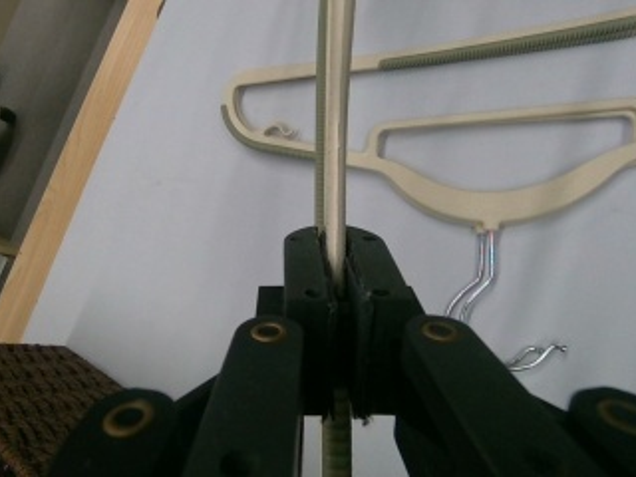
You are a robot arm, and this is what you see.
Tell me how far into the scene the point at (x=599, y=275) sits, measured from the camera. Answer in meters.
0.237 m
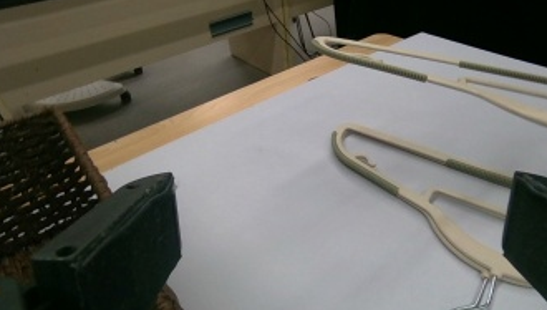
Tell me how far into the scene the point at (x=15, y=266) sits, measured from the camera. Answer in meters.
0.332 m
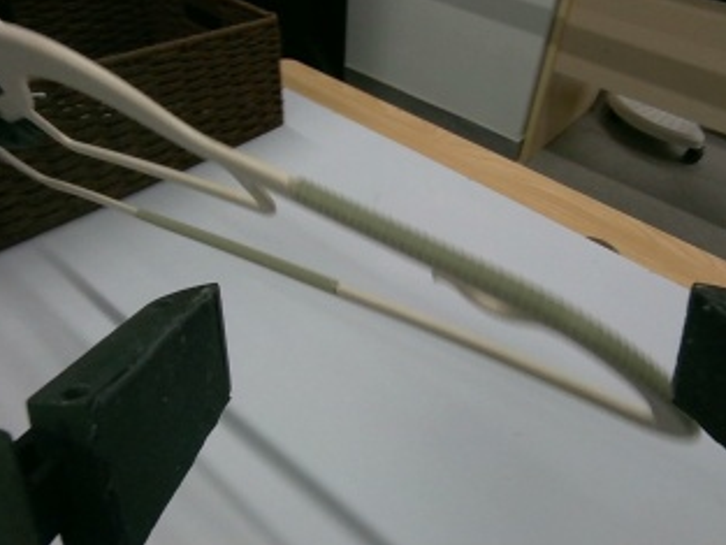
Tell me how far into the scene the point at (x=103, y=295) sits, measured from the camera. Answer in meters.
0.403 m
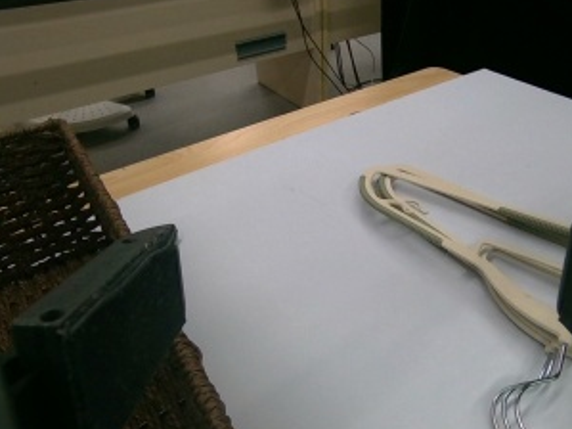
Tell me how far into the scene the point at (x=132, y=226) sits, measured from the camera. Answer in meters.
0.406 m
